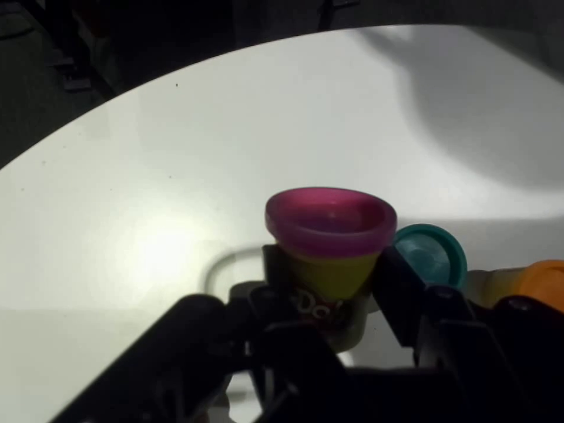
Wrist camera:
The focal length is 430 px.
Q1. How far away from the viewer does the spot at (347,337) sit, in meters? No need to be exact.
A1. 0.16 meters.

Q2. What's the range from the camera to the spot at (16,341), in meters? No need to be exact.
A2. 0.30 meters.

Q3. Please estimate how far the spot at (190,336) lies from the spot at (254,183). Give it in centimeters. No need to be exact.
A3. 22 centimeters.

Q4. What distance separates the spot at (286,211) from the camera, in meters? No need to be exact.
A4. 0.18 meters.

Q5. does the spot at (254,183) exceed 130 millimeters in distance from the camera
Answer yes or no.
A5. Yes.

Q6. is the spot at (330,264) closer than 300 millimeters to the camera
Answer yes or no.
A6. Yes.

